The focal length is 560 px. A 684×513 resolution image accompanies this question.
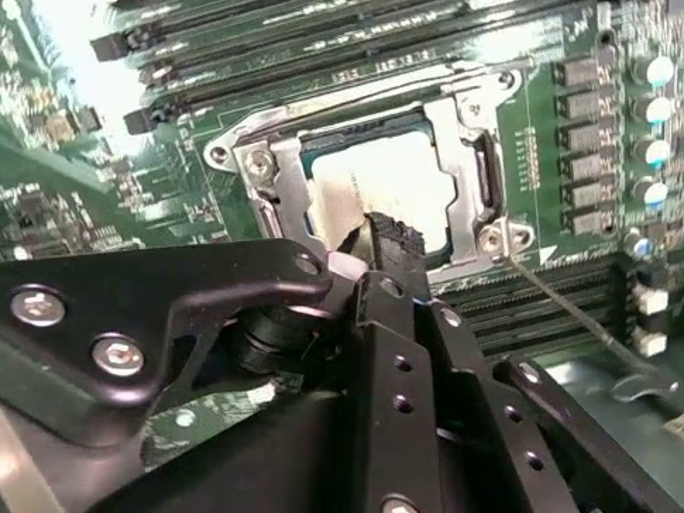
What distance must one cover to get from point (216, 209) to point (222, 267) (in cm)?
9.9

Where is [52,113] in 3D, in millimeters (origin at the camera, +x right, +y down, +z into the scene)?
(-90, -44, 175)

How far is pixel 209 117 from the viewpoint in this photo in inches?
7.00

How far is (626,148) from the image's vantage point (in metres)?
0.189

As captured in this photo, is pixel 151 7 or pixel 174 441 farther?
pixel 174 441

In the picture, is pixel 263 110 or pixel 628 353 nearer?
pixel 263 110

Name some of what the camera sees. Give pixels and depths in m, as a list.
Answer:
- dark-silver cover [271,198]: 0.188 m
- cpu [377,179]: 0.182 m

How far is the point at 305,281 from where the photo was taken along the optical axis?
107 mm

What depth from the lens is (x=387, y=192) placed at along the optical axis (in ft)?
0.603

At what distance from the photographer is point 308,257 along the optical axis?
0.116 metres

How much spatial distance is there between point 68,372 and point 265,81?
0.128m

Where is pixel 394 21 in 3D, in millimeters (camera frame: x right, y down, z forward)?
(15, -69, 166)

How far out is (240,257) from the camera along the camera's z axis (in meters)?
0.103

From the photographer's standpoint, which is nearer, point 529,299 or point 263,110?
point 263,110

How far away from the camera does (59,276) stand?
0.245 ft

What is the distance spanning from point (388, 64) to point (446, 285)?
8.2 centimetres

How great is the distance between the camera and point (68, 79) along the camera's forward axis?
171 mm

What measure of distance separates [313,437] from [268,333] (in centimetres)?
3.3
